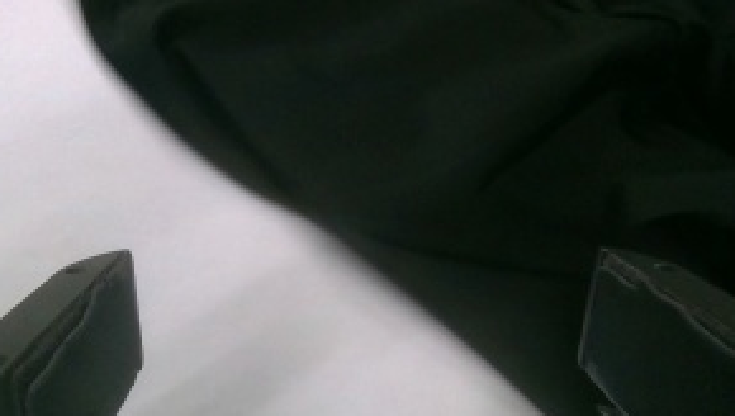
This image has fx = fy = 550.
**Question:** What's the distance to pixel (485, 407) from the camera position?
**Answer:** 15.6 centimeters

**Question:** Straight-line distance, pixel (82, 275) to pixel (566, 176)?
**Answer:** 17.2 centimeters

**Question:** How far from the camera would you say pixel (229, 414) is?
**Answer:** 13.4 centimeters

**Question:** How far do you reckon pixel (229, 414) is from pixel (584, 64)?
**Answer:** 17.8 centimeters

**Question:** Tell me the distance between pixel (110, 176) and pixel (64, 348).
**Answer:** 10.4 centimeters

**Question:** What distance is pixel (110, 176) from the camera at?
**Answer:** 16.0 centimeters

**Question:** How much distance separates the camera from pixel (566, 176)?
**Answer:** 20.7 centimeters

